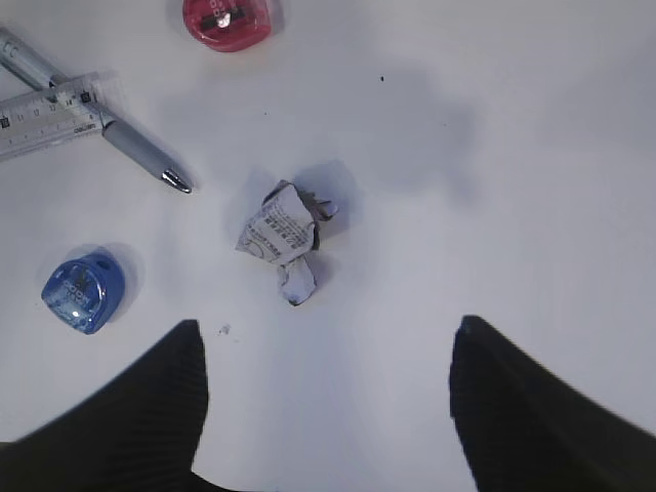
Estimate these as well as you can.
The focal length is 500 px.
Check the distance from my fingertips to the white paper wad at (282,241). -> 0.142 m
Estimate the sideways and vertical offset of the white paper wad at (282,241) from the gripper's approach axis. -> left by 0.020 m, then down by 0.041 m
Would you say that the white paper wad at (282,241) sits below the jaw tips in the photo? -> no
